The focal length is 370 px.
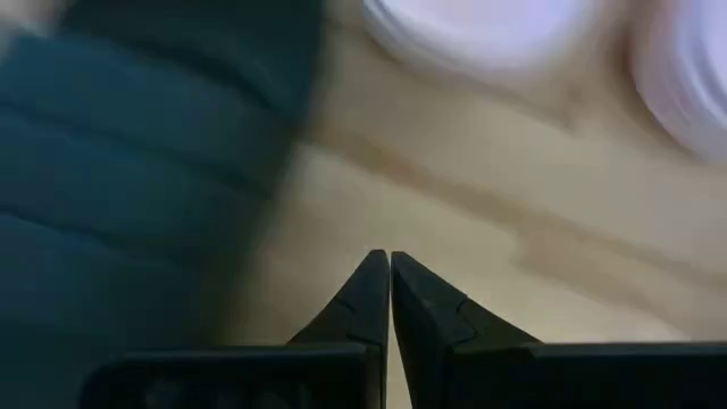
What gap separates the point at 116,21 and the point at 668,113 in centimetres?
20.3

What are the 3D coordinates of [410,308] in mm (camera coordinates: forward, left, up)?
(77, -10, -22)

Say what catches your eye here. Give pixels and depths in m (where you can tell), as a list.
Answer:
- pink slides (477, 23)
- black slide (136, 135): 0.133 m

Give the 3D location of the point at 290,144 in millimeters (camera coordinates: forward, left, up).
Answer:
(143, 28, 23)

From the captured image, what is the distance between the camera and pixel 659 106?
0.138 meters

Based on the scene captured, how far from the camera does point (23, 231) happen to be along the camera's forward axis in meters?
0.131

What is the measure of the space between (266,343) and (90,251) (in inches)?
2.96

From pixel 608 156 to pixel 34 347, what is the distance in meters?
0.225

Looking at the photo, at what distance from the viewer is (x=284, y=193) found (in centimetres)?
14.7

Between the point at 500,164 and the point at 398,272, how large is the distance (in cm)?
8.1

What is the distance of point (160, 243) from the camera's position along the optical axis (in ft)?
0.456

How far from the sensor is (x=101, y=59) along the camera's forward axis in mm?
129

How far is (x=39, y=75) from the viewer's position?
0.128m

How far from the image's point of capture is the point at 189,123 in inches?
5.27

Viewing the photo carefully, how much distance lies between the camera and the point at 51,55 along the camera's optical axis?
12.8cm
